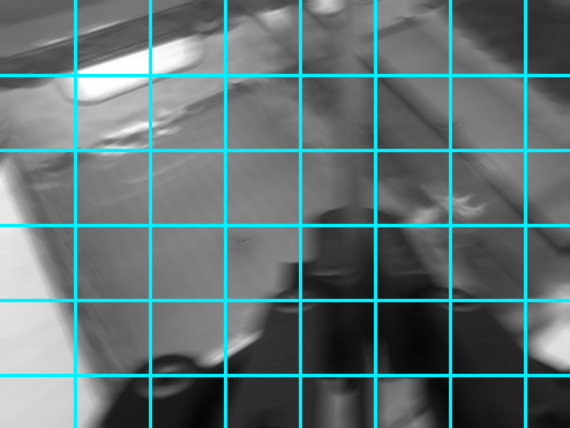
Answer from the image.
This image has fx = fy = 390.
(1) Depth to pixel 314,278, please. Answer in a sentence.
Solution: It's roughly 7.9 cm from the lens.
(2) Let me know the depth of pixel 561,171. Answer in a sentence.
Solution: It's about 26.7 cm away.
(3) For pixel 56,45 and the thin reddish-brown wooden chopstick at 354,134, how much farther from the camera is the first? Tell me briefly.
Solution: 13.1 cm more distance.
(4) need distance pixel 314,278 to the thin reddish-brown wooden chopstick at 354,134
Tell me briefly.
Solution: Close to 4.3 cm.
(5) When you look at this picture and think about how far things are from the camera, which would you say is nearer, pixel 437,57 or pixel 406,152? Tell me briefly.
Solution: Pixel 406,152, it seems.
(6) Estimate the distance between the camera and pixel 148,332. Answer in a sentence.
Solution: I'd say 21.5 cm.
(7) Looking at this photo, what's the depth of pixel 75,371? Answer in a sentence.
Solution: It's roughly 20.6 cm from the lens.
